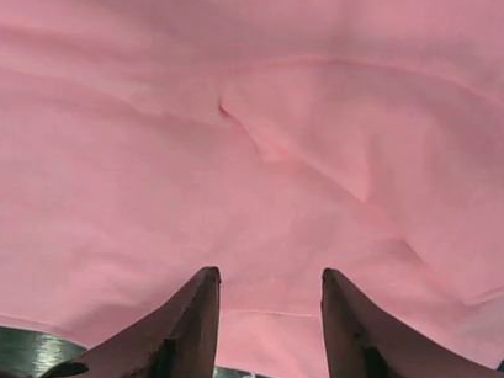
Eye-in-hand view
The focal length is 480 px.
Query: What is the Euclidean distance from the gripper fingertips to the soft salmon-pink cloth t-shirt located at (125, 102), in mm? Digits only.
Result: 112
